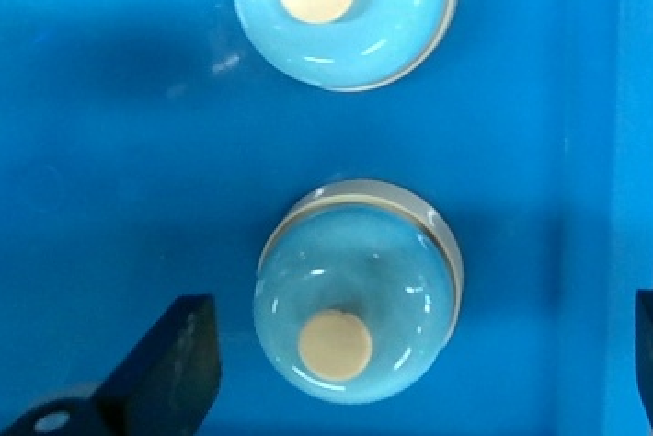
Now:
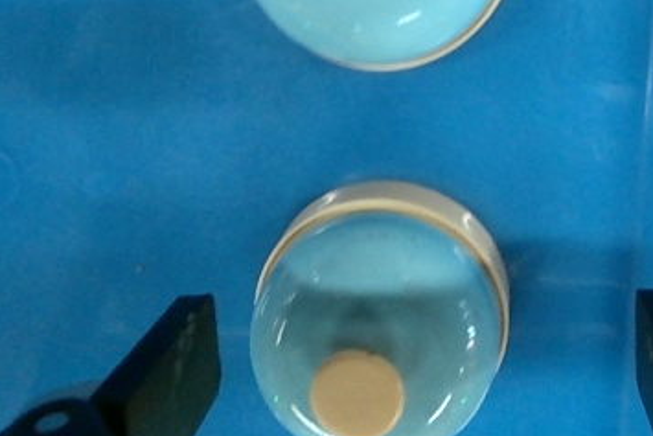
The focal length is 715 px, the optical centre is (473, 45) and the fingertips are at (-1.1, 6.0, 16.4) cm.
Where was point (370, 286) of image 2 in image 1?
[346, 263]
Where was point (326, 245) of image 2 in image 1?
[311, 232]
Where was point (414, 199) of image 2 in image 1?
[380, 193]
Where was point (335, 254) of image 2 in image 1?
[318, 239]
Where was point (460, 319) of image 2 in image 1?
[418, 288]
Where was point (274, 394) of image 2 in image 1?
[273, 350]
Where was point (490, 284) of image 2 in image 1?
[442, 258]
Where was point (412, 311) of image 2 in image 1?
[378, 282]
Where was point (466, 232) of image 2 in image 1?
[422, 218]
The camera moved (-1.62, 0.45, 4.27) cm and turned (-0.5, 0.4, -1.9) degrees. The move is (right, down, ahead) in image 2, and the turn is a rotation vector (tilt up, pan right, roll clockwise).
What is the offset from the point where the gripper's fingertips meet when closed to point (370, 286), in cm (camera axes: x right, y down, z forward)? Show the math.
Same point in image 1: (346, 263)
Lens distortion: small
With the camera's turn undone = (346, 263) rotated by (0.5, -0.4, 1.9) degrees = (334, 252)
Parallax in x = 334 - 370 = -36 px
Pixels from centre = 334 - 473 = -139 px
Depth = (focal length × move right - pixels from centre × move ahead) / parallax = (715 × (-1.62) - (-139) × 4.27) / (-36) = (-1158.3 - (-593.53)) / (-36) = -564.77 / (-36) = 15.7 cm
Right of the camera = (x - centre x) × depth / focal length = (370 - 473) × 15.7 / 715 = -2.3 cm
Down from the camera = (y - centre y) × depth / focal length = (286 - 45) × 15.7 / 715 = 5.3 cm
Offset = (right, down, depth) - fingertips = (-2.3, 5.3, 15.7) - (-1.1, 6.0, 16.4) = (-1.2, -0.7, -0.7) cm
Between the fingers? yes
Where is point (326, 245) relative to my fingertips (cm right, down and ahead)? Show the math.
Same point in image 1: (311, 232)
Lens distortion: small
With the camera's turn undone = (311, 232) rotated by (0.5, -0.4, 1.9) degrees = (300, 220)
Parallax in x = 300 - 326 = -26 px
Pixels from centre = 300 - 473 = -173 px
Depth = (focal length × move right - pixels from centre × move ahead) / parallax = (715 × (-1.62) - (-173) × 4.27) / (-26) = (-1158.3 - (-738.71)) / (-26) = -419.59 / (-26) = 16.1 cm
Right of the camera = (x - centre x) × depth / focal length = (326 - 473) × 16.1 / 715 = -3.3 cm
Down from the camera = (y - centre y) × depth / focal length = (245 - 45) × 16.1 / 715 = 4.5 cm
Offset = (right, down, depth) - fingertips = (-3.3, 4.5, 16.1) - (-1.1, 6.0, 16.4) = (-2.2, -1.5, -0.3) cm
Between the fingers? maybe
